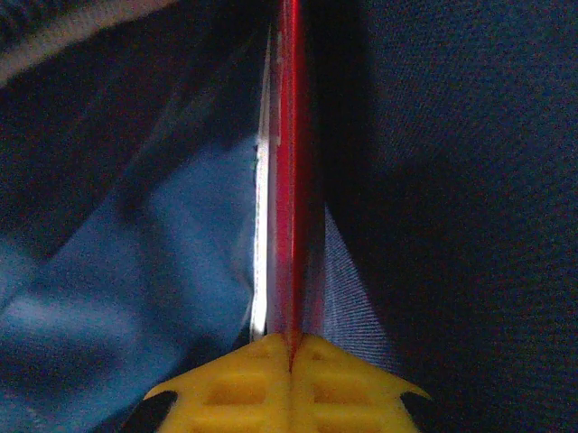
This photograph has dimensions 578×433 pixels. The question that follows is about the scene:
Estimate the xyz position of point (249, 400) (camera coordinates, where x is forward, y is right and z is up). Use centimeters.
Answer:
(7.1, -0.8, -3.7)

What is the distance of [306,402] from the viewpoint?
0.061m

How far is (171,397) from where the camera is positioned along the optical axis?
0.062 metres

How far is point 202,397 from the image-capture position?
0.064 metres

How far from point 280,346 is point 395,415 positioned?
1.28 inches

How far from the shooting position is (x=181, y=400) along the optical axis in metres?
0.062

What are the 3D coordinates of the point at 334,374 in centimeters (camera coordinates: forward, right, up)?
(7.1, 0.9, -3.1)

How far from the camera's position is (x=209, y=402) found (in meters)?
0.064

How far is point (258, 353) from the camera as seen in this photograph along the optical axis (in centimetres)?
8.1

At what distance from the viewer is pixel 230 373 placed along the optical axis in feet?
0.234

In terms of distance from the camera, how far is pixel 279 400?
0.203 feet

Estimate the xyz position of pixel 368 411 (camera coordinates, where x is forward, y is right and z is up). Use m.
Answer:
(0.059, 0.013, -0.032)

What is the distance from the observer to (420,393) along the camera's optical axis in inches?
2.51
